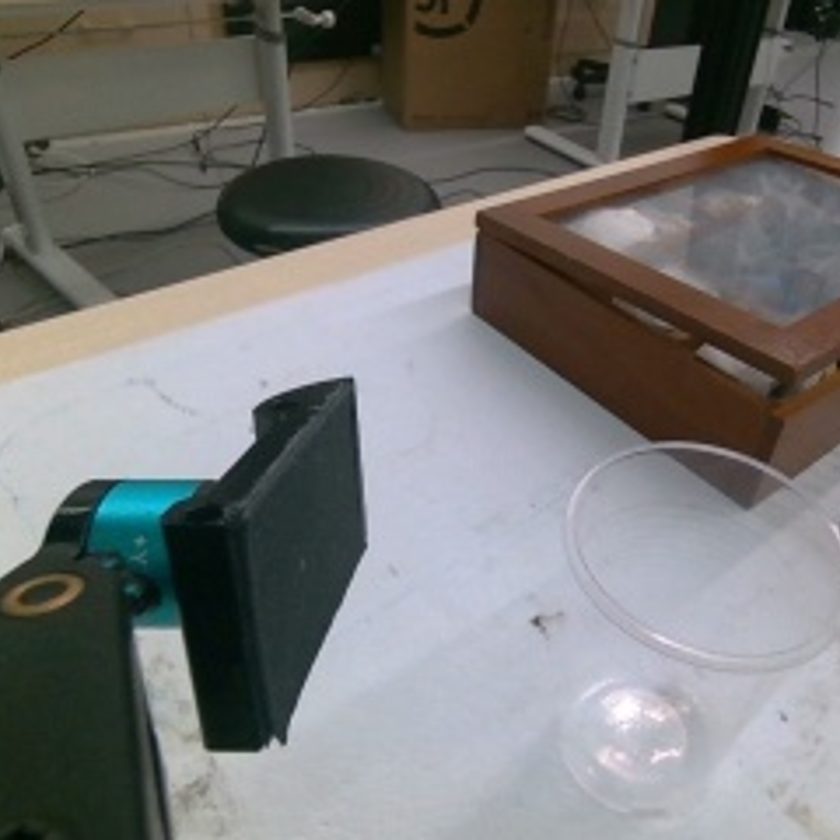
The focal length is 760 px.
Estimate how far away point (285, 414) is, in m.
0.09
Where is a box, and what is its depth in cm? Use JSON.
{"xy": [463, 75], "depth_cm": 255.0}
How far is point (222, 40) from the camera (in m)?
1.64
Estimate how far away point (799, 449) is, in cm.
32.8
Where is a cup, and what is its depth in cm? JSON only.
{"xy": [712, 568], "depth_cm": 22.1}
